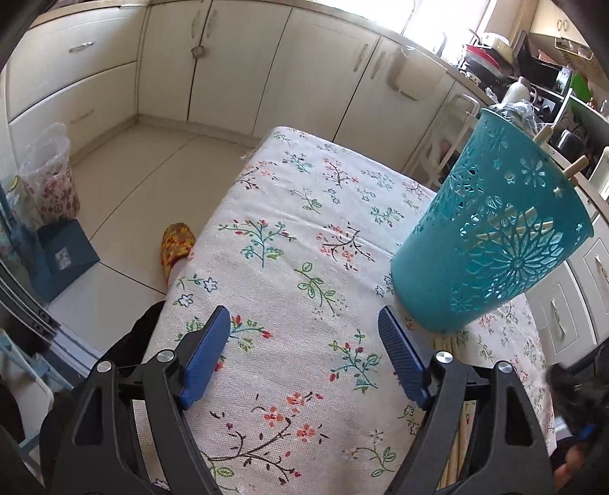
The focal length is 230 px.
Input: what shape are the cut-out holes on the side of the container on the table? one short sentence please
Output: they're shaped like flowers with petals.
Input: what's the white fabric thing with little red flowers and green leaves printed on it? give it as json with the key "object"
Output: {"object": "tablecloth"}
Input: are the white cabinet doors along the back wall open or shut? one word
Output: shut
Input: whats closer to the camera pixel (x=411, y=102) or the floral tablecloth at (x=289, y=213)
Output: floral tablecloth at (x=289, y=213)
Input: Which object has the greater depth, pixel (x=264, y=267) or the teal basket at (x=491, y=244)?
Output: pixel (x=264, y=267)
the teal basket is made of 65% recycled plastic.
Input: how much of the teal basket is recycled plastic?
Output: 65% of it
